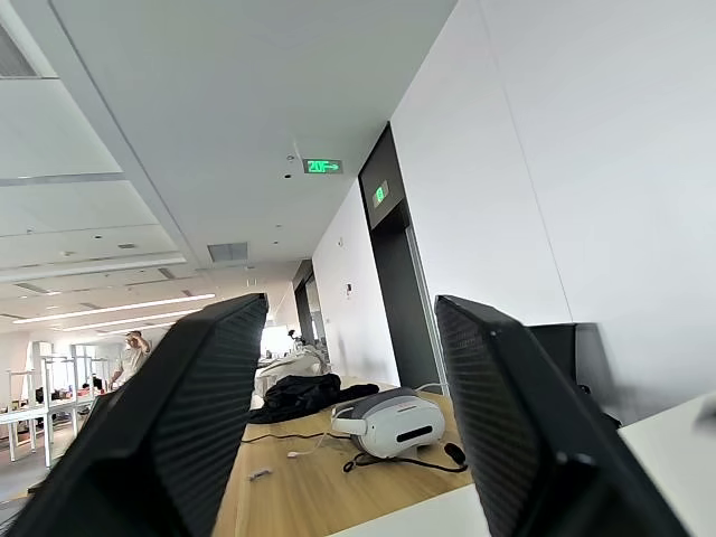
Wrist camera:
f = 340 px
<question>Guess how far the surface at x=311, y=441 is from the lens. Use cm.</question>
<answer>81.7 cm</answer>
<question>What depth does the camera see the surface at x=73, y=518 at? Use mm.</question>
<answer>44 mm</answer>
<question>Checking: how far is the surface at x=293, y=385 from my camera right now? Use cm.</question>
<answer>131.6 cm</answer>
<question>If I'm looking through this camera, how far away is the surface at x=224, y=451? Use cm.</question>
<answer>7.3 cm</answer>
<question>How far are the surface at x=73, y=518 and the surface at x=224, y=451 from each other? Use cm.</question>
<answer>3.0 cm</answer>
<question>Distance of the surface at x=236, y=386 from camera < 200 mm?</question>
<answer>yes</answer>
